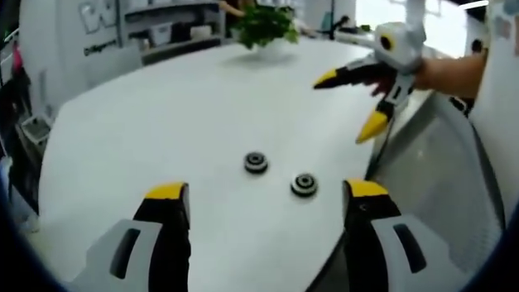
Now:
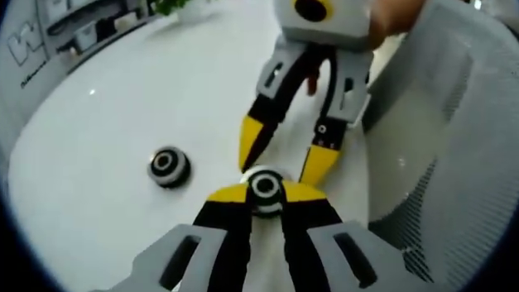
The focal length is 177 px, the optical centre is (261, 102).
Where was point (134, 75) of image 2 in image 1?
[223, 95]
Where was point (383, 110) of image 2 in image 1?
[384, 163]
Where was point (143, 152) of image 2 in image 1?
[236, 151]
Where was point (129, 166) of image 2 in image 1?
[224, 156]
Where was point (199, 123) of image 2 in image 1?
[274, 144]
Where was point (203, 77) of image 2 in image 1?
[279, 115]
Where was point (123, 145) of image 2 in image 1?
[219, 143]
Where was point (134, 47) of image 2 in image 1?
[217, 68]
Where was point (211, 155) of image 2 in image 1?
[280, 162]
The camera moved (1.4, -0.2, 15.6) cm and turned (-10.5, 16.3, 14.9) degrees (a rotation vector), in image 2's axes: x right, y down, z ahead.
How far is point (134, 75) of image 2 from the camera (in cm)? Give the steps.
In image 1: (223, 95)
Lens distortion: too large to triangulate
Depth by eye ~ 33.2 cm
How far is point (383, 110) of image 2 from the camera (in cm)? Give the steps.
In image 1: (384, 163)
Lens distortion: too large to triangulate
Depth by eye ~ 18.9 cm
